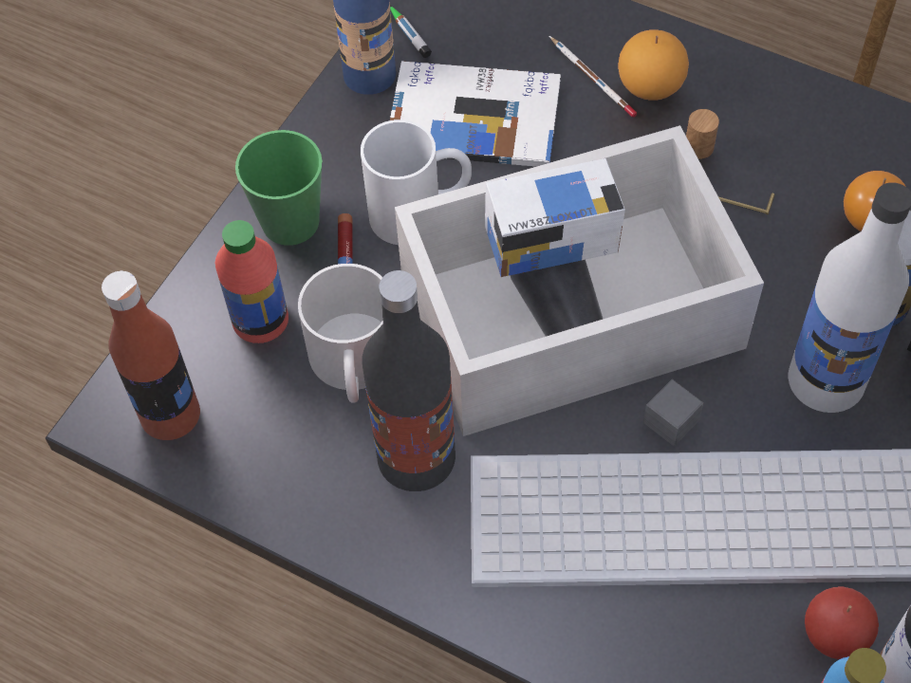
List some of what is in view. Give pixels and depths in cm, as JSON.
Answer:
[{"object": "bottle", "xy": [853, 308], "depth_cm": 131.8}, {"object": "mug", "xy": [340, 316], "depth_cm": 154.2}]

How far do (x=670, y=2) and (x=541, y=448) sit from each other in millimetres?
1366

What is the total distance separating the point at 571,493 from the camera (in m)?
1.42

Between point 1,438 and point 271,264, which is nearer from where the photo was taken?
point 271,264

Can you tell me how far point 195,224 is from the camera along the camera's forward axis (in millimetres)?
2389

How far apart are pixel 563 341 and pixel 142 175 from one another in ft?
4.09

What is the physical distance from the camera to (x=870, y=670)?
1186 mm

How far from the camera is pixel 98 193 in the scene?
7.957 feet

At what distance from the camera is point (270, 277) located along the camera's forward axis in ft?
4.77

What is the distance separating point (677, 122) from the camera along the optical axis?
5.465ft

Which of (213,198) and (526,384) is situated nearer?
(526,384)

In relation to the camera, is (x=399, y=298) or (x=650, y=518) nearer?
(x=399, y=298)

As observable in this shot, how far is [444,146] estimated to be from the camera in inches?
64.69

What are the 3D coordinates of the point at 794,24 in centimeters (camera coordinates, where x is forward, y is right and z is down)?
(257.3, 57.9, -54.1)

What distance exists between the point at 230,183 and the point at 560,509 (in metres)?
1.19

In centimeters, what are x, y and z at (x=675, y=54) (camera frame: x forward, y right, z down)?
(163.2, 23.8, -31.0)

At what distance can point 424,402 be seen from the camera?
1.30 metres

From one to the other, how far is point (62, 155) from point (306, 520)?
1248mm
